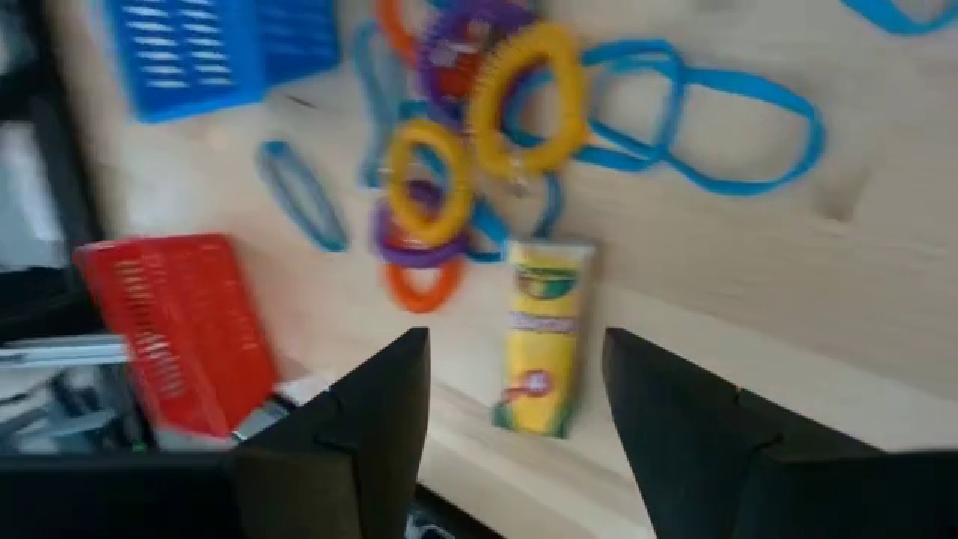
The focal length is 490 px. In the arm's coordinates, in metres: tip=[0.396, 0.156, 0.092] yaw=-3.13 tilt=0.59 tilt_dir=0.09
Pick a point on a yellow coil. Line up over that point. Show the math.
Yellow coil: pixel (544, 42)
Spot straight below the gripper: (652, 228)
Gap right in the image ~ -0.041 m
Gap up in the image ~ 0.065 m
Image right, in the arm's axes = (cos(yaw), sin(yaw)) = (cos(-3.13), sin(-3.13)) = (-1.000, -0.012)
Image up, in the arm's axes = (-sin(yaw), cos(yaw)) = (0.012, -1.000)
Move = gap right * image right + gap up * image up = -0.041 * (-1.000, -0.012) + 0.065 * (0.012, -1.000) = (0.042, -0.065) m
Goal = tip + move = (0.396, 0.156) + (0.042, -0.065) = (0.438, 0.091) m
Length of the move = sqrt(0.042**2 + (-0.065)**2) = 0.077 m
Lined up already (within 0.02 m)? 0.077 >= 0.02, so no
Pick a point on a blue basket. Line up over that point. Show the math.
Blue basket: pixel (207, 51)
Spot straight below the gripper: (652, 228)
Gap right in the image ~ -0.245 m
Gap up in the image ~ 0.064 m
Image right, in the arm's axes = (cos(yaw), sin(yaw)) = (cos(-3.13), sin(-3.13)) = (-1.000, -0.012)
Image up, in the arm's axes = (-sin(yaw), cos(yaw)) = (0.012, -1.000)
Move = gap right * image right + gap up * image up = -0.245 * (-1.000, -0.012) + 0.064 * (0.012, -1.000) = (0.246, -0.061) m
Goal = tip + move = (0.396, 0.156) + (0.246, -0.061) = (0.642, 0.095) m
Length of the move = sqrt(0.246**2 + (-0.061)**2) = 0.253 m
Lined up already (within 0.02 m)? 0.253 >= 0.02, so no
